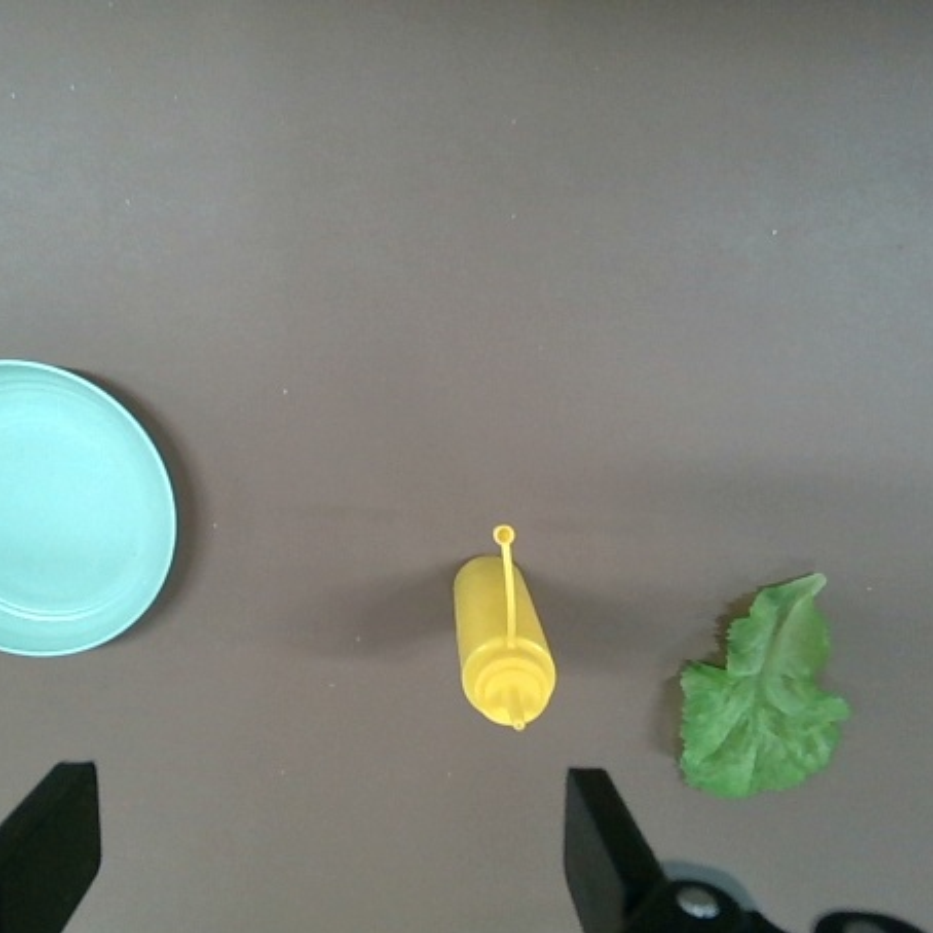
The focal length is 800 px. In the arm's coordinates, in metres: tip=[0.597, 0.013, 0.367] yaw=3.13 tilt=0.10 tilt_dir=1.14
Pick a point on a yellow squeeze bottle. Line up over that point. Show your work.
Yellow squeeze bottle: pixel (506, 668)
Going straight down, the gripper lands at: (391, 474)
Gap right in the picture ≈ 0.061 m
Gap up in the picture ≈ -0.070 m
Picture right, in the arm's axes = (cos(yaw), sin(yaw)) = (cos(3.13), sin(3.13)) = (-1.000, 0.012)
Picture up, in the arm's axes = (-sin(yaw), cos(yaw)) = (-0.012, -1.000)
Move = gap right * picture right + gap up * picture up = 0.061 * (-1.000, 0.012) + (-0.070) * (-0.012, -1.000) = (-0.060, 0.071) m
Goal = tip + move = (0.597, 0.013) + (-0.060, 0.071) = (0.537, 0.084) m
Distance to move = sqrt((-0.060)^2 + 0.071^2) = 0.093 m
Lined up before moving (within 0.02 m)? 0.093 >= 0.02, so no
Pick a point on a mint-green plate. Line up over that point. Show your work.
Mint-green plate: pixel (23, 492)
Going straight down, the gripper lands at: (391, 474)
Gap right in the picture ≈ -0.246 m
Gap up in the picture ≈ -0.011 m
Picture right, in the arm's axes = (cos(yaw), sin(yaw)) = (cos(3.13), sin(3.13)) = (-1.000, 0.012)
Picture up, in the arm's axes = (-sin(yaw), cos(yaw)) = (-0.012, -1.000)
Move = gap right * picture right + gap up * picture up = -0.246 * (-1.000, 0.012) + (-0.011) * (-0.012, -1.000) = (0.246, 0.008) m
Goal = tip + move = (0.597, 0.013) + (0.246, 0.008) = (0.843, 0.021) m
Distance to move = sqrt(0.246^2 + 0.008^2) = 0.246 m
Lined up before moving (within 0.02 m)? 0.246 >= 0.02, so no
